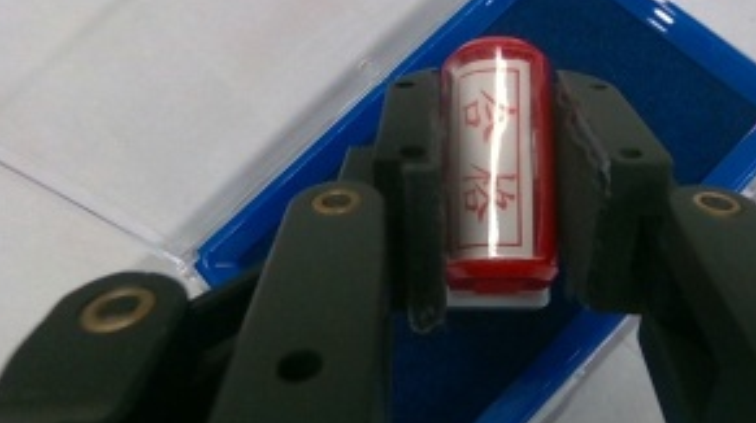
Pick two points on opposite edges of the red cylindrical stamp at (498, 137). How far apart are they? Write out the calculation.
Actual span ≈ 4.9 cm
Edge pixels: (495, 37), (503, 294)
Apparent span = √((503 - 495)² + (294 - 37)²) = 257 px
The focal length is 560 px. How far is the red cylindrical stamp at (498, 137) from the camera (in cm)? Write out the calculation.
Distance = focal length × actual span / apparent span = 560 × 4.9 / 257 = 10.7 cm
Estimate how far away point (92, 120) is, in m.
0.170
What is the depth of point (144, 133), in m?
0.167
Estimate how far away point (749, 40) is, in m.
0.154
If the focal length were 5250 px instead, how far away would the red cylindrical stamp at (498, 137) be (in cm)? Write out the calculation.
Distance = focal length × actual span / apparent span = 5250 × 4.9 / 257 = 100.1 cm
